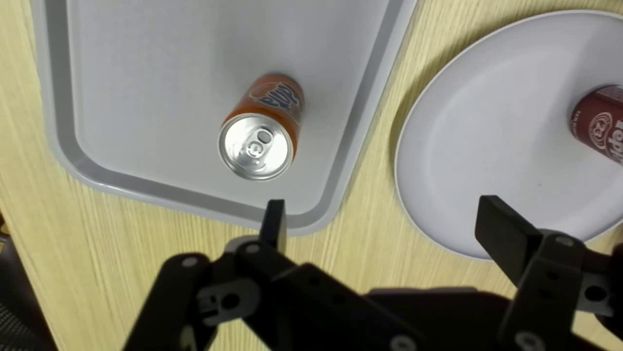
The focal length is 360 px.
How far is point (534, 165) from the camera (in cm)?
36.2
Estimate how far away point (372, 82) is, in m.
0.317
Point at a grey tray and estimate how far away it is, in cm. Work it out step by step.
Position in the image: (146, 107)
Edge pixels: (45, 118), (372, 118)
Size in pixels = 372 − 45 = 327 px
Physical size ≈ 31.8 cm
Depth = focal length × physical size / size in pixels = 360 × 31.8 / 327 = 35.0 cm
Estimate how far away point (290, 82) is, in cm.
32.2
